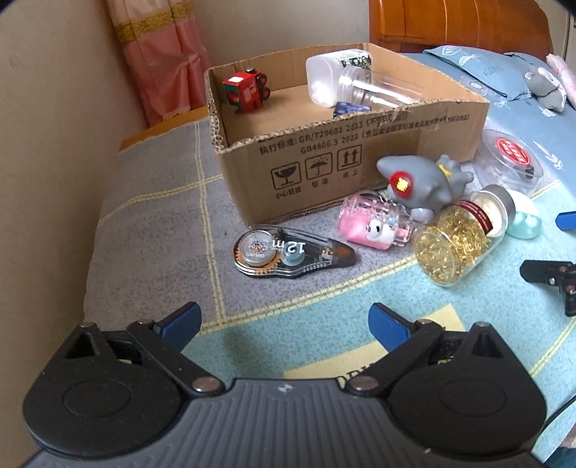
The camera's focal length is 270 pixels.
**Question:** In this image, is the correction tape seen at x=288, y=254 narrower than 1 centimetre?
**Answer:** No

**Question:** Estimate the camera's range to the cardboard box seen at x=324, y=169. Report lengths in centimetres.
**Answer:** 18.4 centimetres

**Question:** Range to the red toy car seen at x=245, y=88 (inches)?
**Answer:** 10.8 inches

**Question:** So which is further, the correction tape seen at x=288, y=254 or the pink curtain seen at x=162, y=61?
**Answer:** The pink curtain

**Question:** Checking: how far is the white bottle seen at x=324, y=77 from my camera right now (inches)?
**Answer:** 10.5 inches

